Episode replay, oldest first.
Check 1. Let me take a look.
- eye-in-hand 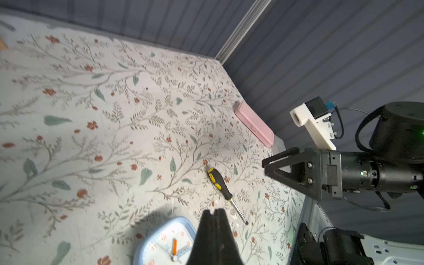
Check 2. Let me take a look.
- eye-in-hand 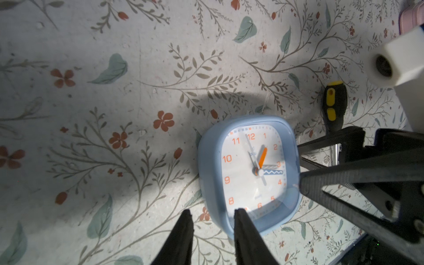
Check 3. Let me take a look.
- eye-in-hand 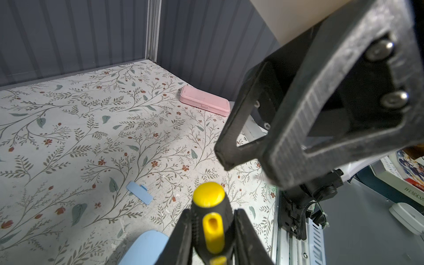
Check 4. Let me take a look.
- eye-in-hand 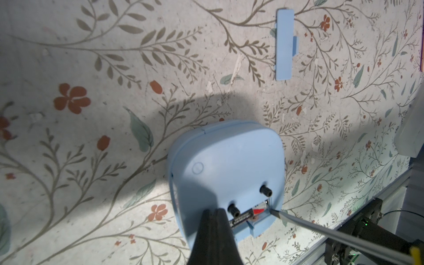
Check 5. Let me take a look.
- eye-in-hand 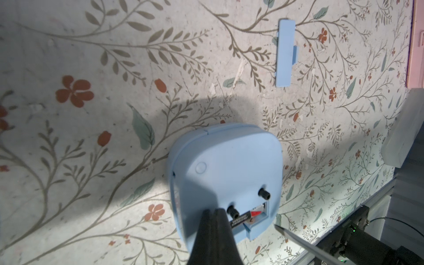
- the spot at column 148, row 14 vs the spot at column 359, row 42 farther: spot at column 359, row 42
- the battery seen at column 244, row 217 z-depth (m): 0.114
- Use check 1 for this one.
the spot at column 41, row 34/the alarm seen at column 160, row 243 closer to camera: alarm seen at column 160, row 243
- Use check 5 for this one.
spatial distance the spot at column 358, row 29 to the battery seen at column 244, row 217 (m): 0.275
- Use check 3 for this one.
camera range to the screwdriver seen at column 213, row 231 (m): 0.067
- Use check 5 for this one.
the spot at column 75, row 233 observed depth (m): 0.097
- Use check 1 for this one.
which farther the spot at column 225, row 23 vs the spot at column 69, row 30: spot at column 225, row 23
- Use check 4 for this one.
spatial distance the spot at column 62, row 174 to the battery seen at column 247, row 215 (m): 0.126
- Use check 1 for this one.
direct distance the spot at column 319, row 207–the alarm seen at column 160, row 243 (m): 0.678
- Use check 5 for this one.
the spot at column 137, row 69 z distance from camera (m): 0.095
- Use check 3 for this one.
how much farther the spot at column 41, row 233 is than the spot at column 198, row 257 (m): 0.155
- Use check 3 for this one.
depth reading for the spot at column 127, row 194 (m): 0.287
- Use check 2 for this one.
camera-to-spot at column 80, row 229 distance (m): 0.105
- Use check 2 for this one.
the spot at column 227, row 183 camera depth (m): 0.132
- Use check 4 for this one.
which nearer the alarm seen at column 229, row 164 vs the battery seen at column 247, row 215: alarm
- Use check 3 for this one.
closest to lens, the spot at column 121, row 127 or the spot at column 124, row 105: spot at column 121, row 127
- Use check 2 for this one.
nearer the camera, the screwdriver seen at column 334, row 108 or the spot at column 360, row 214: spot at column 360, row 214
